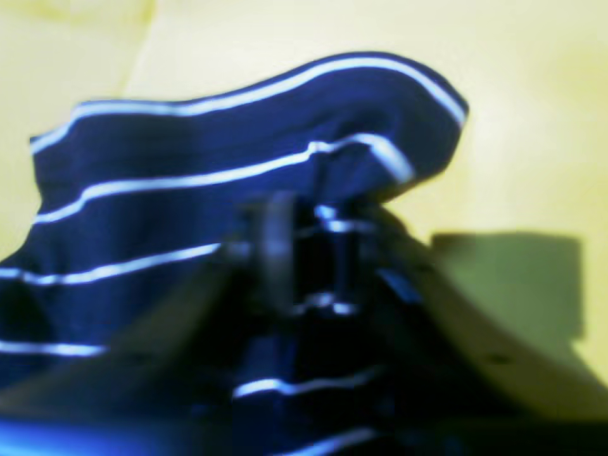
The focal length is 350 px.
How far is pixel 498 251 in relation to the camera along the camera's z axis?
0.363 ft

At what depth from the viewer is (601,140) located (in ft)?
0.340

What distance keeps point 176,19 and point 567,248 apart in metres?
0.164

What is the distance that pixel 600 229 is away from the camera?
0.104m

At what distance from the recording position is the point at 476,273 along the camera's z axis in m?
0.112

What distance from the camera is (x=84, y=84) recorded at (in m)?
0.150

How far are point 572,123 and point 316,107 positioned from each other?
8.0cm

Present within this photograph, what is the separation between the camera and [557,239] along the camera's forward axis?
10.6 cm

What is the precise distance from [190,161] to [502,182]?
0.345 feet

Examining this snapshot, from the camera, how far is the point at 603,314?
0.103 metres

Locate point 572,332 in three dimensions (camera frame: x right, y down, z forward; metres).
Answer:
(0.084, 0.033, 0.105)

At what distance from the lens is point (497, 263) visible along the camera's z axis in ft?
0.363

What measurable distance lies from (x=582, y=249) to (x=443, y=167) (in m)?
0.051

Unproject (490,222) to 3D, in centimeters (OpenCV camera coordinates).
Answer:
(6.1, -0.2, 11.1)

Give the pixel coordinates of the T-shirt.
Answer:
(193, 159)
